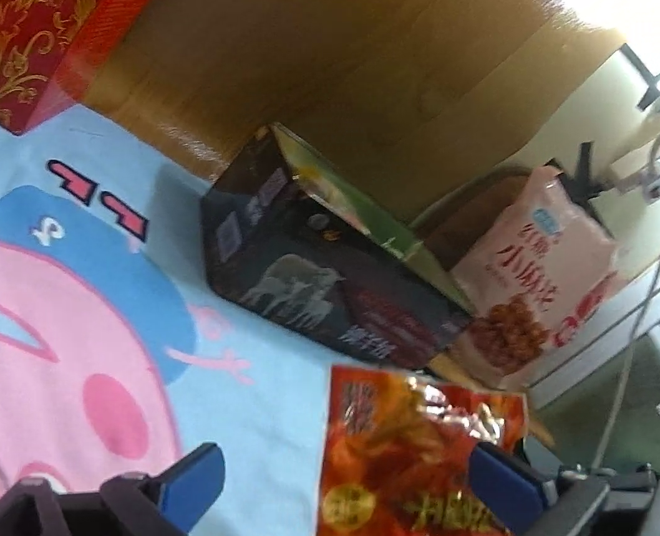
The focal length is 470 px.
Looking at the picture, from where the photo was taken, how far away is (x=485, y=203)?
1.636ft

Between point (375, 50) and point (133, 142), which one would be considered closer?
point (133, 142)

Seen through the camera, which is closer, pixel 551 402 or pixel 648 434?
pixel 648 434

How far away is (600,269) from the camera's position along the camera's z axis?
19.24 inches

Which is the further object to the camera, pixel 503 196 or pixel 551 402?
pixel 551 402

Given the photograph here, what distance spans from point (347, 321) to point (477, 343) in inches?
9.56

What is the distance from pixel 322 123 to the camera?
1.357ft

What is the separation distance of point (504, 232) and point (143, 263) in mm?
371

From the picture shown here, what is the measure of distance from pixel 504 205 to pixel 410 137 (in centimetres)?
14.6

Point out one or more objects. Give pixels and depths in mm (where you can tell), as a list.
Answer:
- red foil snack packet (404, 461)
- wooden panel (372, 38): 362 mm
- blue cartoon-pig blanket (50, 162): 237 mm
- pink snack bag (534, 281): 475 mm

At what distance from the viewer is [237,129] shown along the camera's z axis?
39.9 centimetres

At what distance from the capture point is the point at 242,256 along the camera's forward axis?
0.264 meters

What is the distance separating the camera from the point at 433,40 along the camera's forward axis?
1.202 feet

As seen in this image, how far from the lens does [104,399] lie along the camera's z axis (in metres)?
0.162

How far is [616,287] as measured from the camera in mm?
536

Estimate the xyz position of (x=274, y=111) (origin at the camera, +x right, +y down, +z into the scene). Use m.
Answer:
(-0.050, -0.141, 0.397)

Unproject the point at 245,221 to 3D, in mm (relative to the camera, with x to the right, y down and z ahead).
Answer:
(-51, -29, 277)

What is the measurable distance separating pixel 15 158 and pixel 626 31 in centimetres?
55.5
